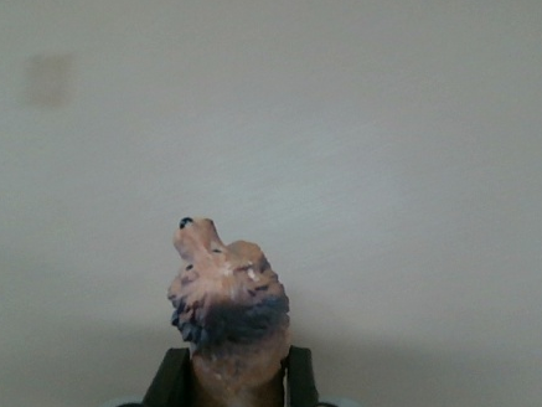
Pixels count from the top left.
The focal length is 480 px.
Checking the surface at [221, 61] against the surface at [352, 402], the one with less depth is the surface at [352, 402].
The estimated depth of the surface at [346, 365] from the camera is 22.6cm.
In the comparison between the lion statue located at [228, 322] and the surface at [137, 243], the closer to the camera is the lion statue located at [228, 322].
